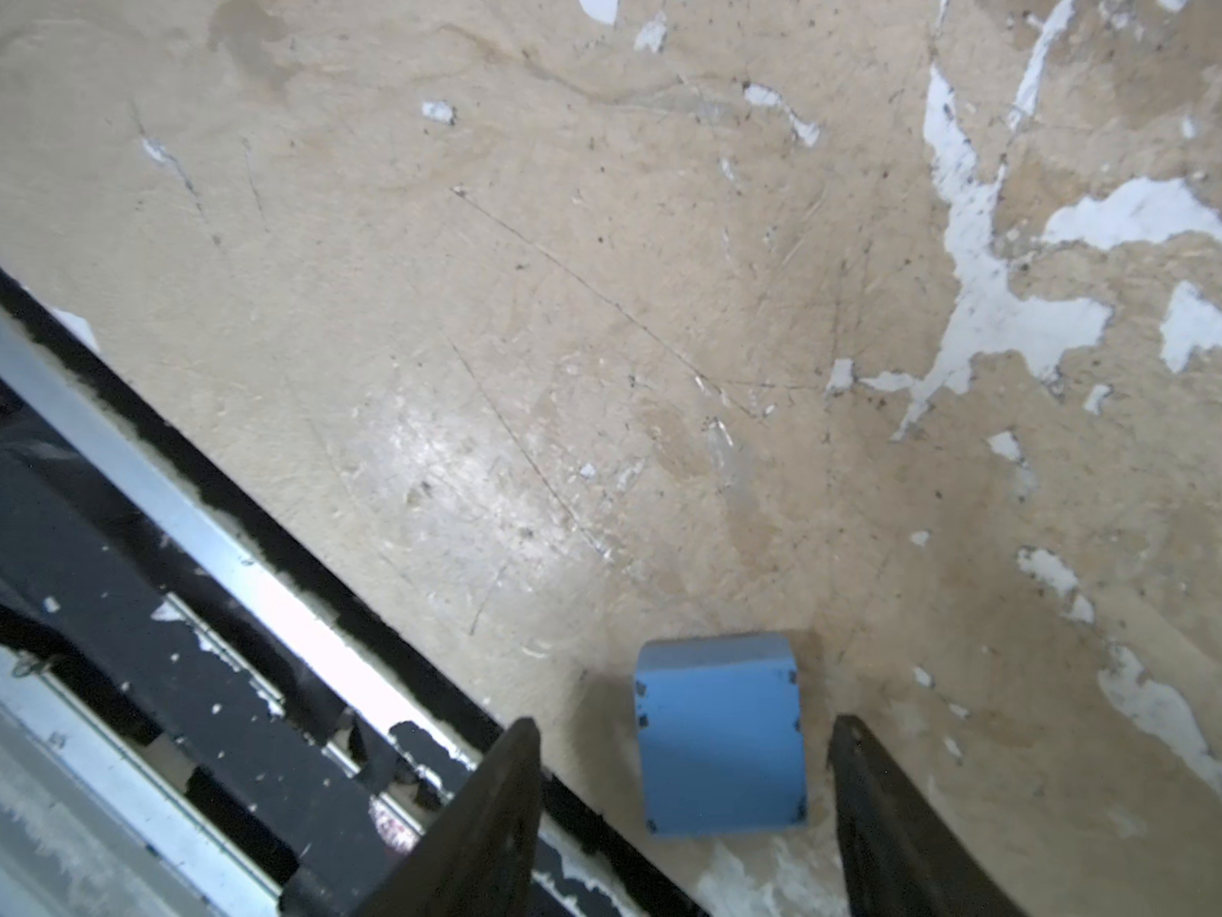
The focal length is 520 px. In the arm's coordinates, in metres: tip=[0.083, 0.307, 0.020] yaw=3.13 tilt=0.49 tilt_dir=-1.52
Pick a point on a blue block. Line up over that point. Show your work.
Blue block: at (718, 708)
Spot straight below the gripper: (678, 749)
Gap right in the picture ~ 0.007 m
Gap up in the picture ~ 0.007 m
Picture right, in the arm's axes = (cos(yaw), sin(yaw)) = (cos(3.13), sin(3.13)) = (-1.000, 0.012)
Picture up, in the arm's axes = (-sin(yaw), cos(yaw)) = (-0.012, -1.000)
Move = gap right * picture right + gap up * picture up = 0.007 * (-1.000, 0.012) + 0.007 * (-0.012, -1.000) = (-0.007, -0.007) m
New position = tip + move = (0.083, 0.307) + (-0.007, -0.007) = (0.076, 0.300) m
Distance to move = sqrt((-0.007)**2 + (-0.007)**2) = 0.010 m
Lined up before moving (within 0.02 m)? 0.010 < 0.02, so yes
